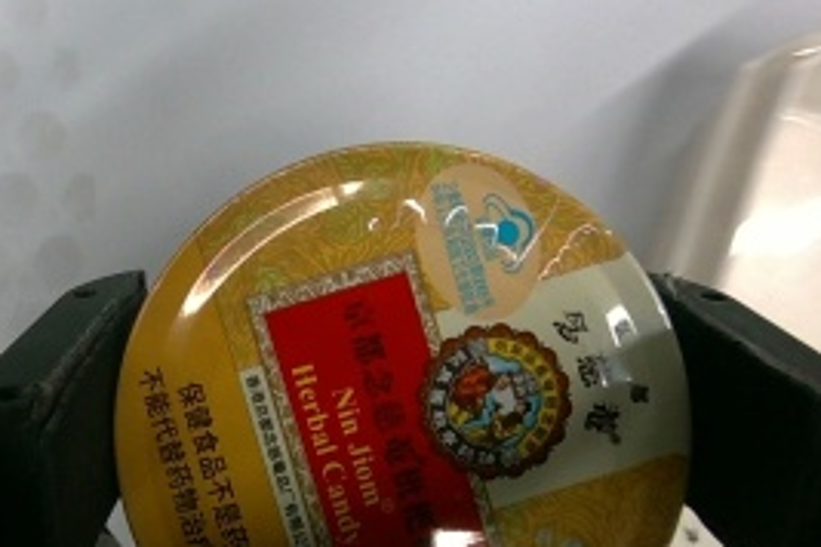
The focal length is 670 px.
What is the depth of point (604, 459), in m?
0.078
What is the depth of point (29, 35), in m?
0.163
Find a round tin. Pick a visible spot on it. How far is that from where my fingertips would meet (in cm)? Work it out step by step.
Where the fingertips would meet: pixel (386, 312), depth ≈ 11.4 cm
Round tin: pixel (404, 419), depth ≈ 7.7 cm
Ahead = object depth − fingertip depth = 7.7 − 11.4 = -3.7 cm
Right of the fingertips ≈ -0.1 cm
Down from the fingertips ≈ 1.0 cm
Distance = √(ahead² + right² + down²) = √((-3.7)² + (-0.1)² + 1.0²) = 3.8 cm
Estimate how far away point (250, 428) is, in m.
0.077
